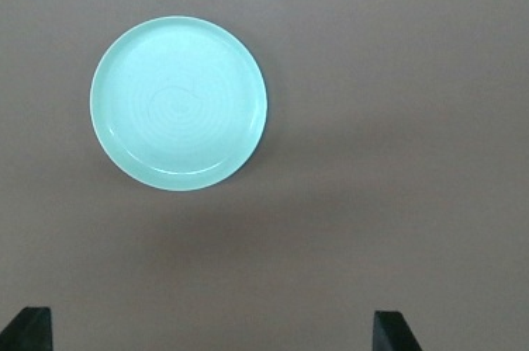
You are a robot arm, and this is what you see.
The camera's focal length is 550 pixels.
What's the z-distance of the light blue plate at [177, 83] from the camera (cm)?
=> 58.5
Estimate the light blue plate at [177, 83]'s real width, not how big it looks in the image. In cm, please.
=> 18.6
